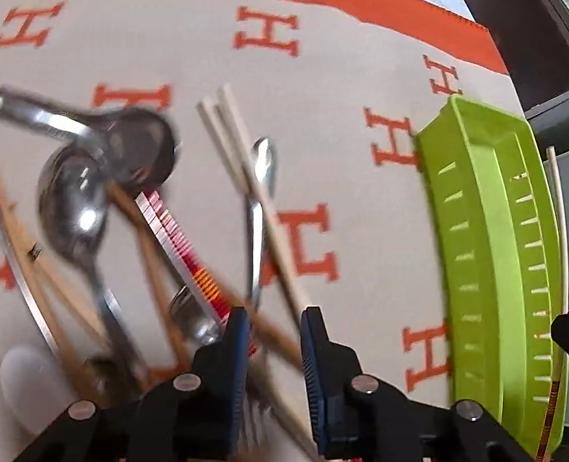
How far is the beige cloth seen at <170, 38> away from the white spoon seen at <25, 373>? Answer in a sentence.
distance from the beige cloth seen at <170, 38> to the white spoon seen at <25, 373> is roughly 216 mm
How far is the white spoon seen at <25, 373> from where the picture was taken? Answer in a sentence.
Looking through the camera, the white spoon seen at <25, 373> is about 126 mm away.
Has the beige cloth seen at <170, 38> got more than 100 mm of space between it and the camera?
Yes
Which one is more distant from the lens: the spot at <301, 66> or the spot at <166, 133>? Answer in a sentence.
When the spot at <301, 66> and the spot at <166, 133> are compared by camera distance, the farther is the spot at <301, 66>.
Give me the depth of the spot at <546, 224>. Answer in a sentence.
Seen from the camera, the spot at <546, 224> lies at a depth of 237 mm.
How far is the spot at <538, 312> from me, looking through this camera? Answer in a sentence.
From where the picture was taken, the spot at <538, 312> is about 240 mm away.
